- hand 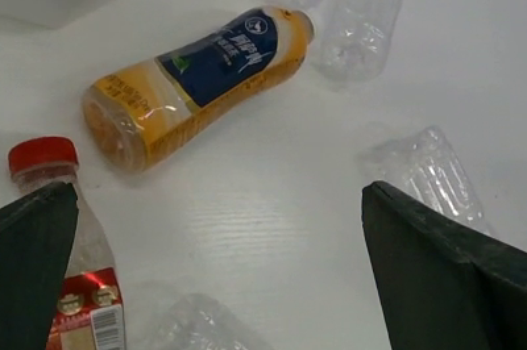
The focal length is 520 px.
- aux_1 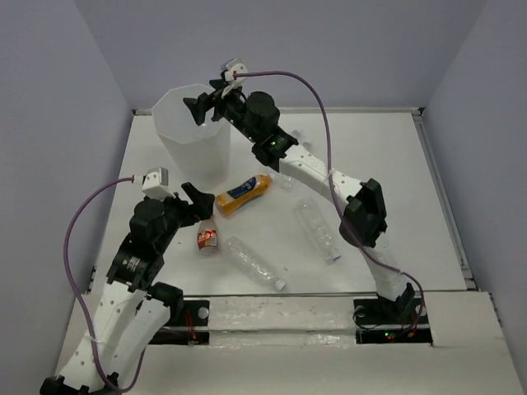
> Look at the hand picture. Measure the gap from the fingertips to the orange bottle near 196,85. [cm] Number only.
20
